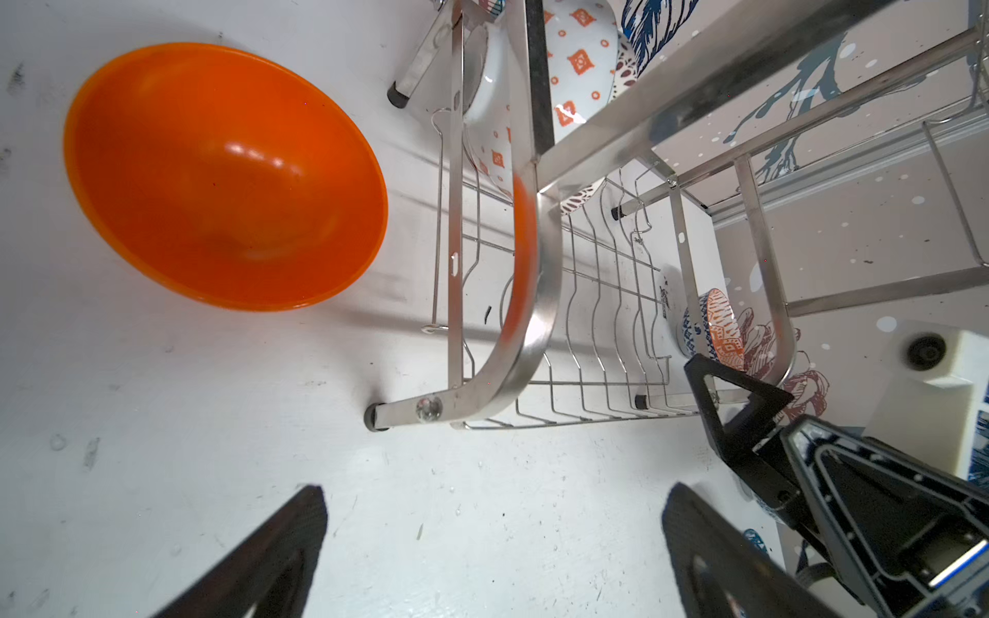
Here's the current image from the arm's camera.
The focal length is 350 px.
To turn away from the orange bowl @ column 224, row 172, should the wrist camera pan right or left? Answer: Right.
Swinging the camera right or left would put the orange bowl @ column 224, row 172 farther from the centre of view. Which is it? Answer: Right.
